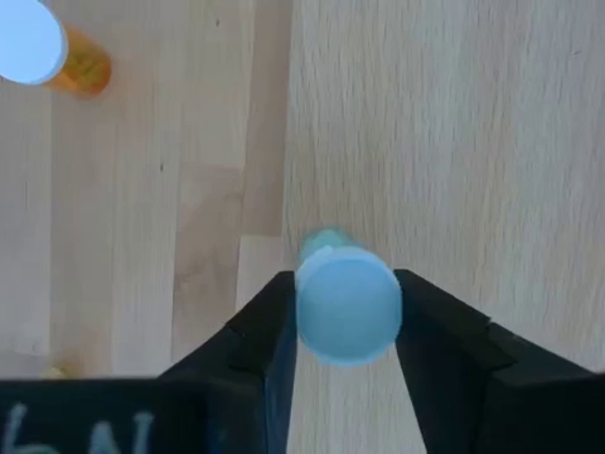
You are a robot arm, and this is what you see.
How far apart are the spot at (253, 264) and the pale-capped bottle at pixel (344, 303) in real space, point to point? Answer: 0.211 meters
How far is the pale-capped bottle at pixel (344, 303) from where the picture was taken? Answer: 0.098 meters
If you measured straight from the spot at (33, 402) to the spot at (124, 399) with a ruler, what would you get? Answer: 0.008 meters
